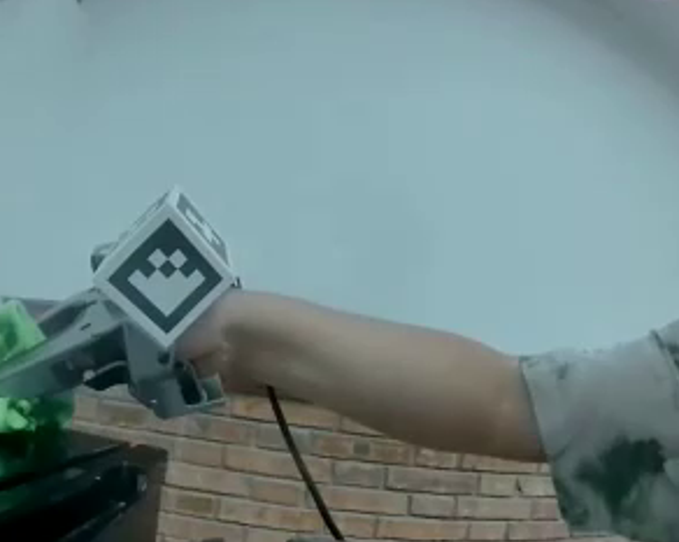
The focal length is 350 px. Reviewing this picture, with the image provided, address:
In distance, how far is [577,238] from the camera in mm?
864

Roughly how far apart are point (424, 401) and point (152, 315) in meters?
0.20

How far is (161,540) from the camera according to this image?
0.55 m

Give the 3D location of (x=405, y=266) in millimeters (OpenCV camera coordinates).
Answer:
(131, -11, 720)

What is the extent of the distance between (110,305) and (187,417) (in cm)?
56.7

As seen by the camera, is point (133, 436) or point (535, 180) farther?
point (535, 180)

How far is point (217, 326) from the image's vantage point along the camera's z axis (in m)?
0.24

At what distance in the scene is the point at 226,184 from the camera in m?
0.69

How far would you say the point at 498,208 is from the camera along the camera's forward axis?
0.82 metres

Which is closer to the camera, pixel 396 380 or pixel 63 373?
pixel 63 373

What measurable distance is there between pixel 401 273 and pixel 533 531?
775 millimetres

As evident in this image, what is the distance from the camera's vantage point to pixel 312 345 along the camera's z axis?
25.4 cm

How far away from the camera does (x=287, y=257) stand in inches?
26.38

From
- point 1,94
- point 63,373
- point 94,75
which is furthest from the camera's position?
point 94,75

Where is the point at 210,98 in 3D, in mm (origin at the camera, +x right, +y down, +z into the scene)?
(-270, -401, 756)

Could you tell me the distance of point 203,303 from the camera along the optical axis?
0.21 meters

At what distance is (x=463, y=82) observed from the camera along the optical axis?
0.93 m

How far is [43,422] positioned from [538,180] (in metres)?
1.06

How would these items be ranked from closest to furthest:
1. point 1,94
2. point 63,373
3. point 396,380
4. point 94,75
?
point 63,373 < point 396,380 < point 1,94 < point 94,75

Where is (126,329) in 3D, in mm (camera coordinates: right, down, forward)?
(-129, 31, 188)

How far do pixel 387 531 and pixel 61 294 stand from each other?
0.88m

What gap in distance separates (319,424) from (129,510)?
0.59m

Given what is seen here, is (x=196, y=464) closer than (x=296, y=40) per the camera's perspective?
Yes
